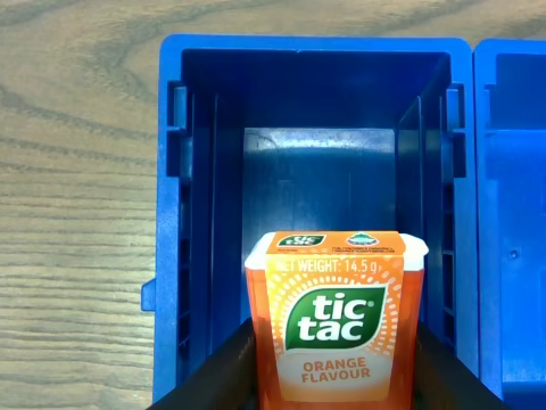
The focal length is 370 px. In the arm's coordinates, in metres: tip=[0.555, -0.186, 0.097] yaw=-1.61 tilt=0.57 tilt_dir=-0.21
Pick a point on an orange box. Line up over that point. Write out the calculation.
Orange box: at (333, 280)
Going straight down, the gripper lands at: (329, 342)
Error right in the picture ≈ -0.001 m
Error up in the picture ≈ 0.019 m
Picture right, in the arm's axes = (cos(yaw), sin(yaw)) = (cos(-1.61), sin(-1.61)) = (-0.039, -0.999)
Picture up, in the arm's axes = (-sin(yaw), cos(yaw)) = (0.999, -0.039)
Move = error right × picture right + error up × picture up = -0.001 × (-0.039, -0.999) + 0.019 × (0.999, -0.039) = (0.019, 0.000) m
Target = tip + move = (0.555, -0.186) + (0.019, 0.000) = (0.574, -0.186) m
Distance to move = √(0.019² + 0.000²) = 0.019 m
Lined up before moving (within 0.02 m)? 0.019 < 0.02, so yes
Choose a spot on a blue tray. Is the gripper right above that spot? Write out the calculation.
Blue tray: at (324, 137)
Going straight down, the gripper lands at: (329, 342)
Error right in the picture ≈ 0.001 m
Error up in the picture ≈ 0.080 m
Picture right, in the arm's axes = (cos(yaw), sin(yaw)) = (cos(-1.61), sin(-1.61)) = (-0.039, -0.999)
Picture up, in the arm's axes = (-sin(yaw), cos(yaw)) = (0.999, -0.039)
Move = error right × picture right + error up × picture up = 0.001 × (-0.039, -0.999) + 0.080 × (0.999, -0.039) = (0.080, -0.004) m
Target = tip + move = (0.555, -0.186) + (0.080, -0.004) = (0.635, -0.190) m
Distance to move = √(0.080² + (-0.004)²) = 0.080 m
Lined up (within 0.02 m)? 0.080 ≥ 0.02, so no
